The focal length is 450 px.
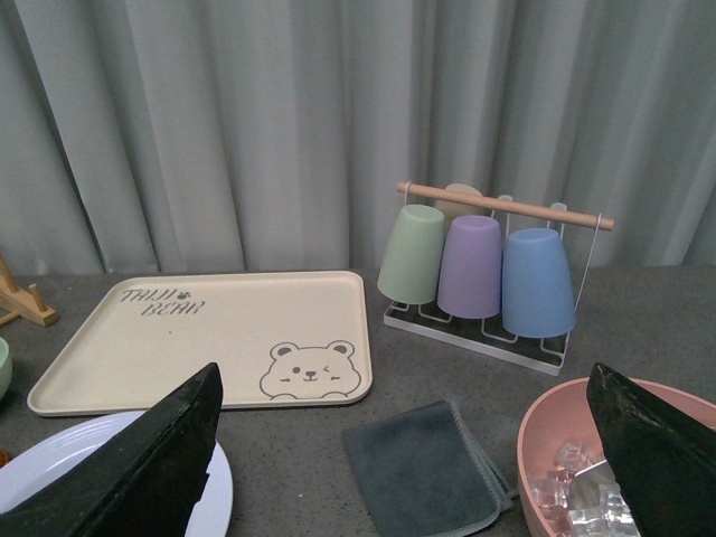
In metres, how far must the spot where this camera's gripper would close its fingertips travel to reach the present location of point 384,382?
0.43

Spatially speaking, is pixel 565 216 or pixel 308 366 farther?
pixel 308 366

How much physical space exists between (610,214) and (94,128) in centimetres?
77.6

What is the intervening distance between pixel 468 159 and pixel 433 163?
0.184ft

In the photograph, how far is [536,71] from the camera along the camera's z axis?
62.3 centimetres

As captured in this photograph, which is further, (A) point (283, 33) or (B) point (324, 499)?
(A) point (283, 33)

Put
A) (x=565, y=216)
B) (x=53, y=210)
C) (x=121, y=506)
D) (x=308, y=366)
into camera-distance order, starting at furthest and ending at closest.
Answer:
(x=53, y=210) > (x=308, y=366) > (x=565, y=216) > (x=121, y=506)

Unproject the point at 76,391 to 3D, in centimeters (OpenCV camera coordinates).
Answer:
(-32.6, 13.5, 51.1)

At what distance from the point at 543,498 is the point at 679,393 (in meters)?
0.14

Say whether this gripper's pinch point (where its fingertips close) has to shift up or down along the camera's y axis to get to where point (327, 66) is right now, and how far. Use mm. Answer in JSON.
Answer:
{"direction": "up", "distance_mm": 302}

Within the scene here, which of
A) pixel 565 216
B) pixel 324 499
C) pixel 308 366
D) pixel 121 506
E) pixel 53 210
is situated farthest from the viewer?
pixel 53 210

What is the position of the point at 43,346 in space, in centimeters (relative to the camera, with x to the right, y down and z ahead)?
(-41.8, 9.6, 58.5)

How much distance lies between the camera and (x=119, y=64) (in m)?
0.59

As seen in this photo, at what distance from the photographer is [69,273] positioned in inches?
29.37

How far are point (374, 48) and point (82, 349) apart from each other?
1.817 ft

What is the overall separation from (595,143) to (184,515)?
763mm

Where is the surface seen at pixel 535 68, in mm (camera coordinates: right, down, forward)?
(249, -290, 624)

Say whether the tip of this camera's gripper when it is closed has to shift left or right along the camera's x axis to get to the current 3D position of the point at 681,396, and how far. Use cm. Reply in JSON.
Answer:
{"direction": "right", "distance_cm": 25.0}

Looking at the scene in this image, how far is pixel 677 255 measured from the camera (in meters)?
0.74

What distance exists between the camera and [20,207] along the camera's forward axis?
2.174 feet

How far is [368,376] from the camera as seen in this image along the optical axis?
1.703ft

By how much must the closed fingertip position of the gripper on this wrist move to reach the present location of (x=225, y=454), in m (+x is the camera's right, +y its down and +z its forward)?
(-0.138, 0.154, 0.333)

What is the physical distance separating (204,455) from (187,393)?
0.048ft

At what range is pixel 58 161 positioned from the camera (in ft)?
2.12

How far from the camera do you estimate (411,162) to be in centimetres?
66.4

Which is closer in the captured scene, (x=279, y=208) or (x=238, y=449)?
(x=238, y=449)

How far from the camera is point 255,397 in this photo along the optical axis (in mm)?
495
